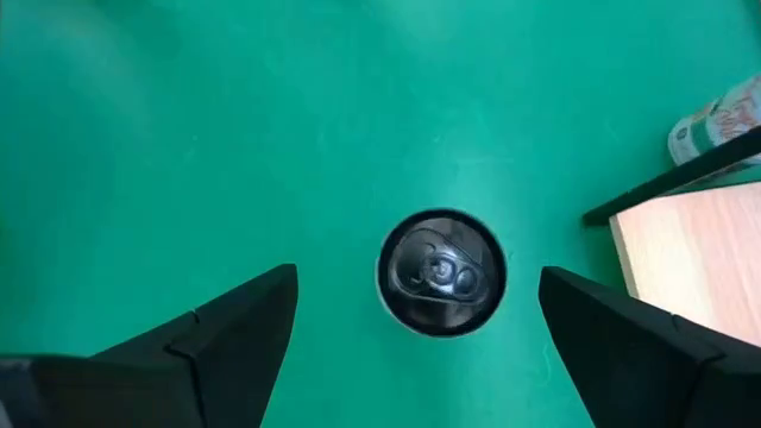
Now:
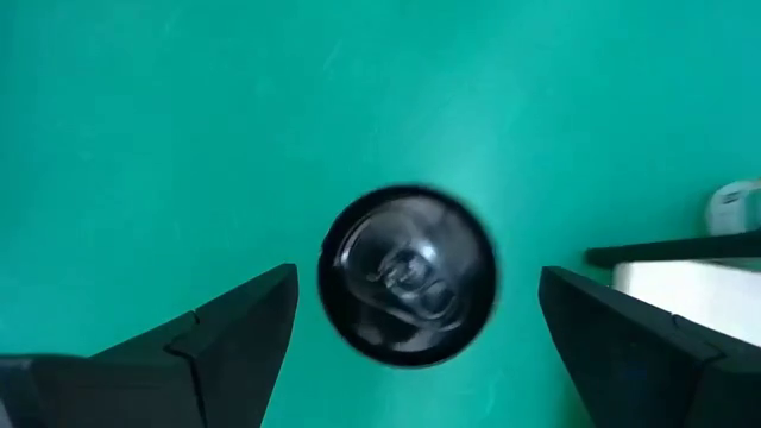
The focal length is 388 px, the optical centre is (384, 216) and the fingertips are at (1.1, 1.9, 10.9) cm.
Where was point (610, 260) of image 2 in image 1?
[604, 217]
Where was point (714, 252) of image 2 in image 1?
[681, 181]
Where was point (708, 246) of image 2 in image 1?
[675, 178]
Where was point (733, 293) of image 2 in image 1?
[705, 212]
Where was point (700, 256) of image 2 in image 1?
[672, 187]
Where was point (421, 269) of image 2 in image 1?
[448, 267]
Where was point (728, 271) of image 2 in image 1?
[697, 193]
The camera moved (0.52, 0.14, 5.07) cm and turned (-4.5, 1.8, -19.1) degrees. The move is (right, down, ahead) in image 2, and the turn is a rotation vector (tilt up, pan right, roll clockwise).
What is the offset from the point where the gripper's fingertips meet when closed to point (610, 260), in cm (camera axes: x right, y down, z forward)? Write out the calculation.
In image 1: (604, 217)
Lens distortion: small
Without the rotation = (604, 217) rotated by (4.5, -1.8, 19.1) degrees = (580, 256)
Parallax in x = 580 - 610 = -30 px
Pixels from centre = 580 - 384 = 196 px
Depth = (focal length × move right - pixels from centre × move ahead) / parallax = (388 × 0.52 - 196 × 5.07) / (-30) = (201.76 - 993.72) / (-30) = -791.96 / (-30) = 26.4 cm
Right of the camera ≈ 15.6 cm
Down from the camera ≈ 3.1 cm
From the fingertips = (right, down, depth) - fingertips = (15.6, 3.1, 26.4) - (1.1, 1.9, 10.9) = (14.5, 1.2, 15.5) cm
Between the fingers? no
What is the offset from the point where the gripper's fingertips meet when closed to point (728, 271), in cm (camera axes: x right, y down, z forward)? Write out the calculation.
In image 1: (697, 193)
Lens distortion: small
Without the rotation = (697, 193) rotated by (4.5, -1.8, 19.1) degrees = (672, 263)
Parallax in x = 672 - 728 = -56 px
Pixels from centre = 672 - 384 = 288 px
Depth = (focal length × move right - pixels from centre × move ahead) / parallax = (388 × 0.52 - 288 × 5.07) / (-56) = (201.76 - 1460.16) / (-56) = -1258.4 / (-56) = 22.5 cm
Right of the camera ≈ 20.3 cm
Down from the camera ≈ 3.2 cm
From the fingertips = (right, down, depth) - fingertips = (20.3, 3.2, 22.5) - (1.1, 1.9, 10.9) = (19.2, 1.3, 11.6) cm
Between the fingers? no
